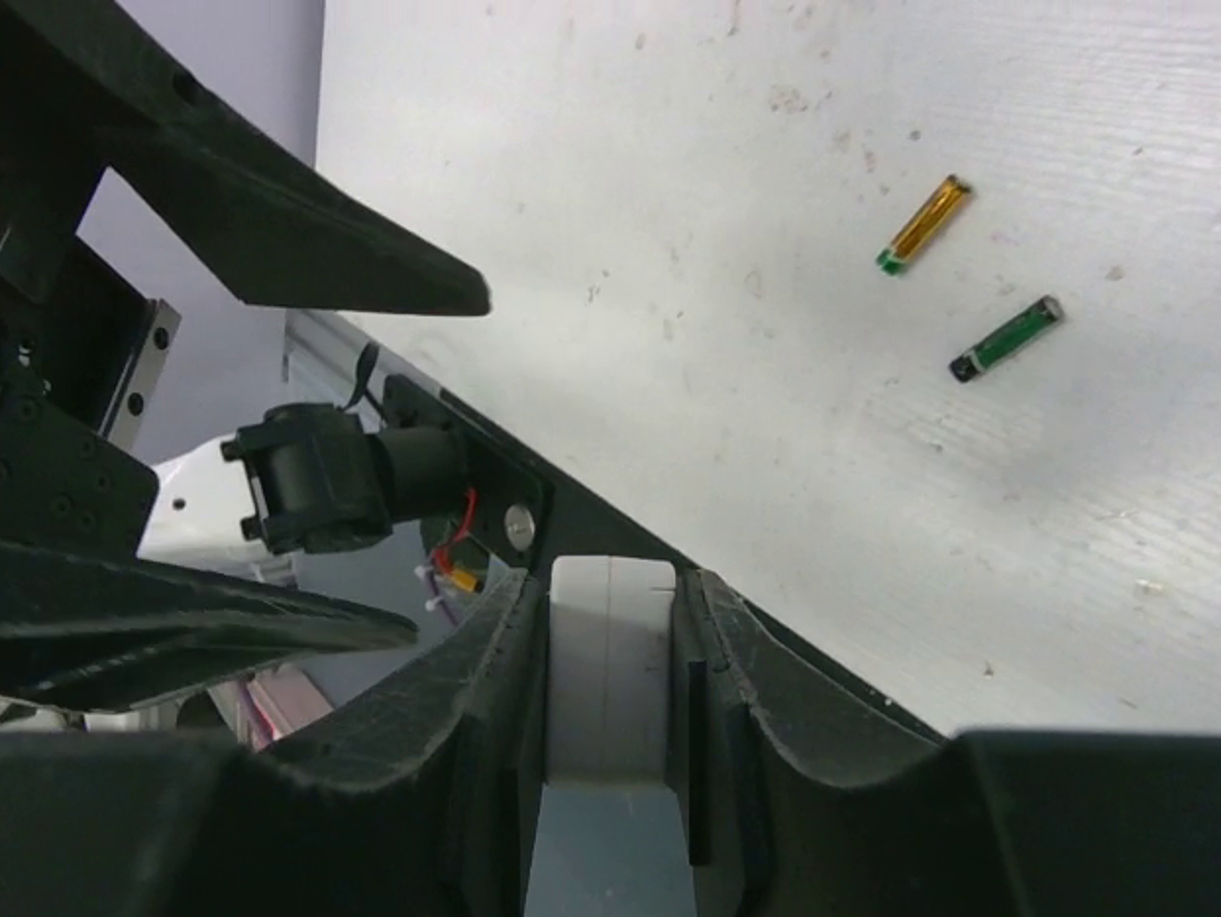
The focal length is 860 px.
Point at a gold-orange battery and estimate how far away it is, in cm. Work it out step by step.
Location: (953, 191)
Edge pixels: (885, 269), (963, 181)
Size in the image = sqrt((963 - 885)^2 + (269 - 181)^2) = 118 px
Actual size: about 4.2 cm
Distance from the camera = focal length * actual size / size in the image = 860 * 4.2 / 118 = 30.6 cm
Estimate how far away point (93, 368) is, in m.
0.216
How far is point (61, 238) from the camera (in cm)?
18.5
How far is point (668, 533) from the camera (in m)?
0.461
